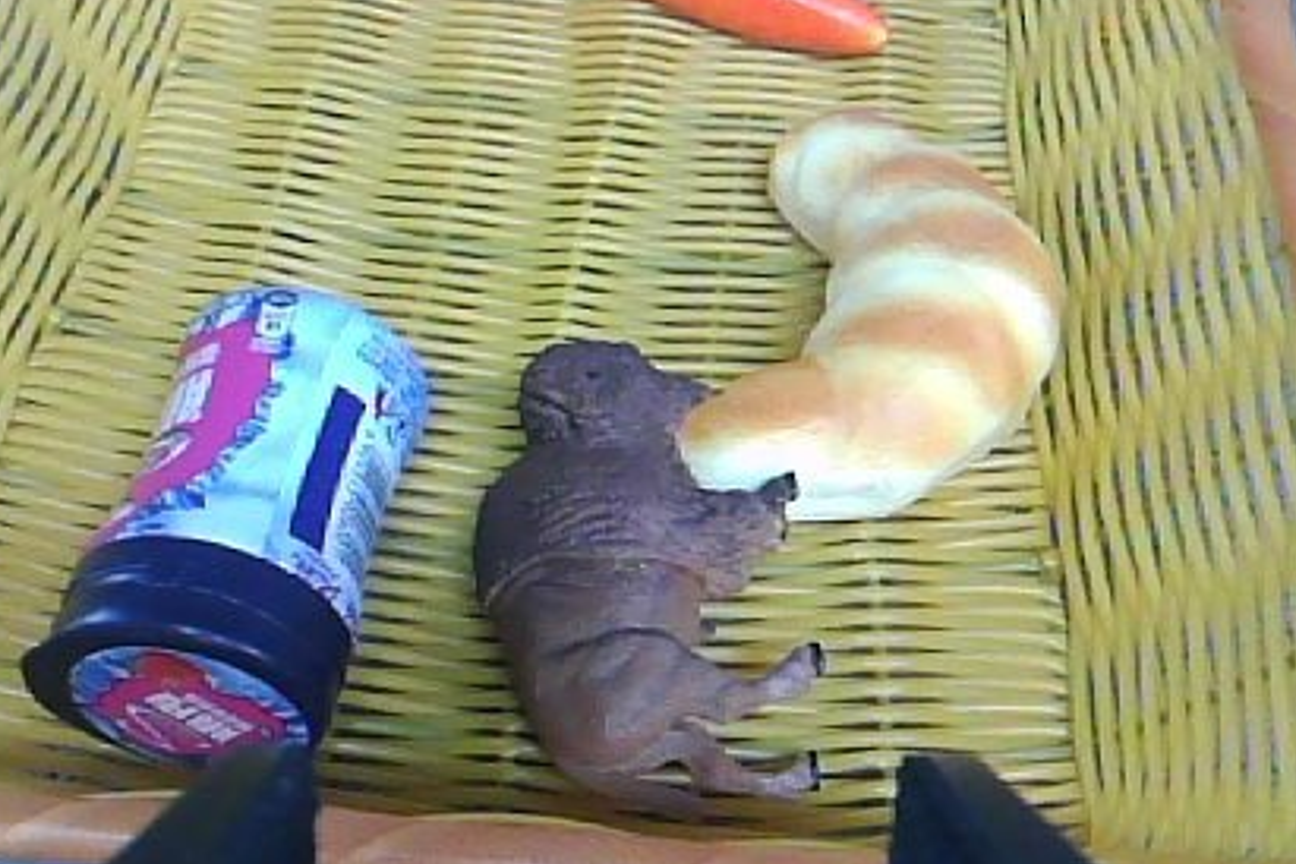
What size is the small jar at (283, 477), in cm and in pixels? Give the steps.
Physical size ≈ 8.7 cm
Endpoints: (145, 752), (367, 313)
Size in the image = √((367 - 145)² + (752 - 313)²) = 492 px
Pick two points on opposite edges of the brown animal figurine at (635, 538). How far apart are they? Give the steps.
Physical size ≈ 9.0 cm
Endpoints: (604, 345), (681, 812)
Size in the image = √((681 - 604)² + (812 - 345)²) = 473 px
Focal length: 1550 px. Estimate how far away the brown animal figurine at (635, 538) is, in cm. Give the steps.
Depth = focal length × physical size / size in the image = 1550 × 9.0 / 473 = 29.5 cm
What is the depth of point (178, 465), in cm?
26.2
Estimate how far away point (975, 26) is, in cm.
41.9
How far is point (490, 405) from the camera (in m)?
0.333
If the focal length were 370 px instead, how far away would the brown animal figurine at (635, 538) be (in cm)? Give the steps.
Depth = focal length × physical size / size in the image = 370 × 9.0 / 473 = 7.0 cm
